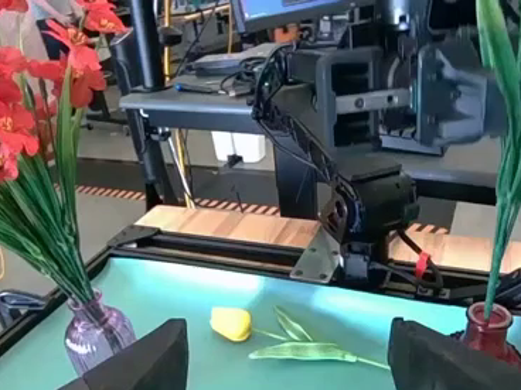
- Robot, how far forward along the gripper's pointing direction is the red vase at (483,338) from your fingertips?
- 18.5 cm.
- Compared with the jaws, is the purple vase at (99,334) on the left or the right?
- Left.
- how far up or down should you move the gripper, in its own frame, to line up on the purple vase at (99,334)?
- Down 14.2 cm.
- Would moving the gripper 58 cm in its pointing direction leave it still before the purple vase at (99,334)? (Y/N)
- N.
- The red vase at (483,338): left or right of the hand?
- Right.
